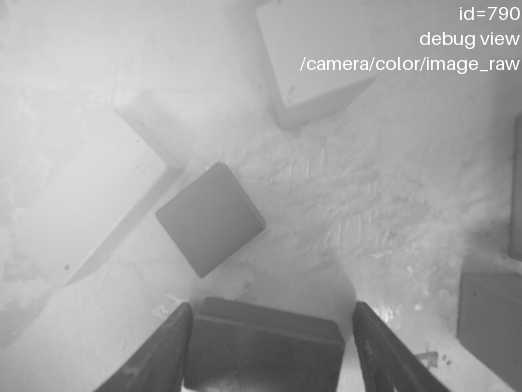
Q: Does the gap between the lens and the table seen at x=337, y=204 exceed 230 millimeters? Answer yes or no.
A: no
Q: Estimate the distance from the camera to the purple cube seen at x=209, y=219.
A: approx. 85 millimeters
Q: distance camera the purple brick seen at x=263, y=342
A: approx. 83 millimeters
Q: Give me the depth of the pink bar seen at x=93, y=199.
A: approx. 87 millimeters
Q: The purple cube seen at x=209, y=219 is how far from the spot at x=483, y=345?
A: approx. 117 millimeters
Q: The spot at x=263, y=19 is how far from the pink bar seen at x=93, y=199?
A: approx. 84 millimeters
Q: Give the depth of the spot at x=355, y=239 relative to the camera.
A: approx. 96 millimeters
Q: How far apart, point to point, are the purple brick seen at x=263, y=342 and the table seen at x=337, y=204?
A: approx. 60 millimeters
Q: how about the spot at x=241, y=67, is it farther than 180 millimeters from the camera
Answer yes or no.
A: no
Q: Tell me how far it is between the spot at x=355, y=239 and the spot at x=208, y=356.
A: approx. 74 millimeters
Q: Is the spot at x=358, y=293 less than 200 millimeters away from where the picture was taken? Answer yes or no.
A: yes
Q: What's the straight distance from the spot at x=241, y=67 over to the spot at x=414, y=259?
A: approx. 110 millimeters
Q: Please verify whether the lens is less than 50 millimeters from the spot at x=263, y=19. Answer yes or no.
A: no
